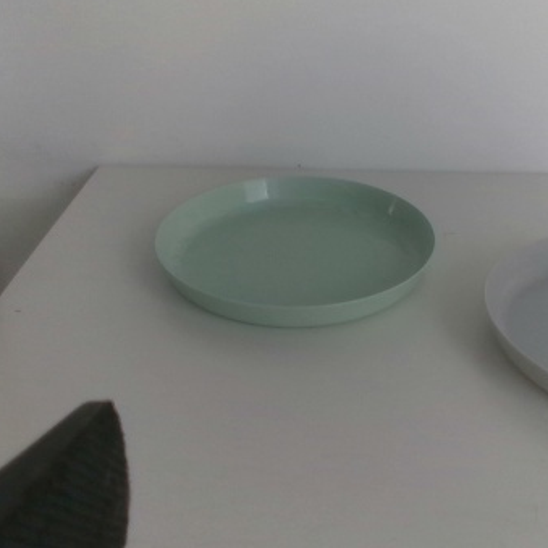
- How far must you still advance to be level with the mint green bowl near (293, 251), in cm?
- 39.4 cm in the pointing direction.
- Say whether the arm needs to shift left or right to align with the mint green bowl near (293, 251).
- For the mint green bowl near (293, 251), it's left.
